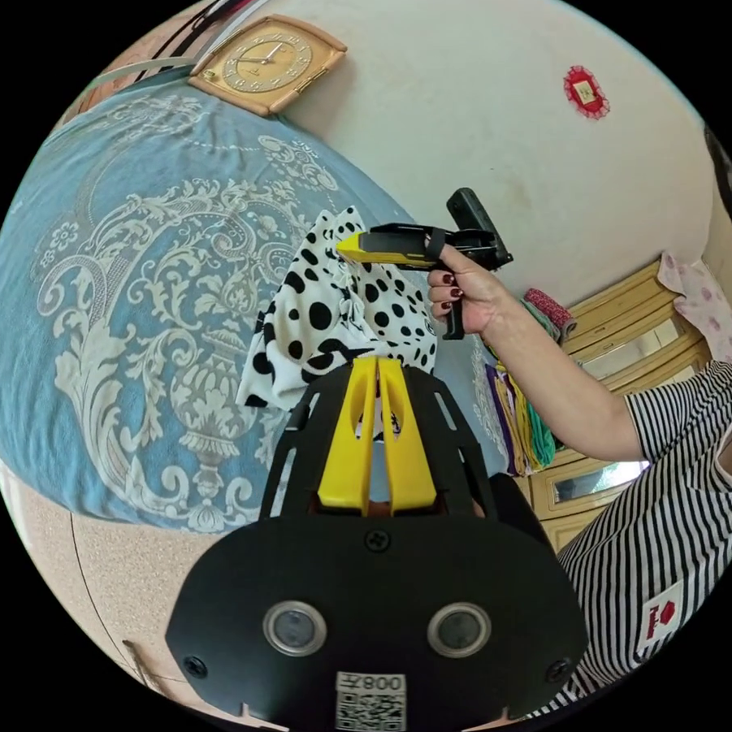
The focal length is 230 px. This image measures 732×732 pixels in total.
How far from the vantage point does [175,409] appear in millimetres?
175

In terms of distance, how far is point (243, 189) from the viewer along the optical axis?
1.115 ft

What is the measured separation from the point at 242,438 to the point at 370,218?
785 millimetres

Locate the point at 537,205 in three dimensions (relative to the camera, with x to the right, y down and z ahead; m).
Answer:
(1.076, -1.030, 0.975)

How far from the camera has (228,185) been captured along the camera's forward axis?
31.7 centimetres

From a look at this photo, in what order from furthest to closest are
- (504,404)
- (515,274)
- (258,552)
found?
(515,274) → (504,404) → (258,552)

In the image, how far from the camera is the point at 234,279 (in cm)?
28.0

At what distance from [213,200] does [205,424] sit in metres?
0.375

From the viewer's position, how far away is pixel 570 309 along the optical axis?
1.786 meters

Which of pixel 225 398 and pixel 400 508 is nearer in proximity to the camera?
pixel 400 508

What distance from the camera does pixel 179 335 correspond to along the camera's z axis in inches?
7.98

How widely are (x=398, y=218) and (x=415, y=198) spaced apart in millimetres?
296

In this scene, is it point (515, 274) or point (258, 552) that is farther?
point (515, 274)

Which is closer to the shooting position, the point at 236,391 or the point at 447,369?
the point at 236,391

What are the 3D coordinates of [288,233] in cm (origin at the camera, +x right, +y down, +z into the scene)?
(-15.7, -26.1, 39.6)

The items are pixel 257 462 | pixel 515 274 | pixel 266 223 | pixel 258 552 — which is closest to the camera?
pixel 258 552

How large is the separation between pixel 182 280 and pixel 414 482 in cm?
32.5

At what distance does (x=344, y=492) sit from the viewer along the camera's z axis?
6.3cm

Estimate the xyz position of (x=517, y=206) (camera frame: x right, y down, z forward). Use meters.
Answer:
(0.923, -0.997, 1.013)

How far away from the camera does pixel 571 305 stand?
5.899 feet

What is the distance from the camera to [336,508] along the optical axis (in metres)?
0.062

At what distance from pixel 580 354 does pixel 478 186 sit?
5.945ft

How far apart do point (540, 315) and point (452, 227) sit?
97.7 centimetres
